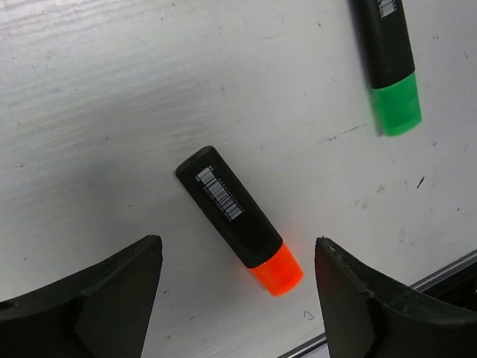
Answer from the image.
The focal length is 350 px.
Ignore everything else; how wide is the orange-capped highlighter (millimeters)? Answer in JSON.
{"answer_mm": 25}
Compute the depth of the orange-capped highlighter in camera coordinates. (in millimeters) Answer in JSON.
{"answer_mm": 181}
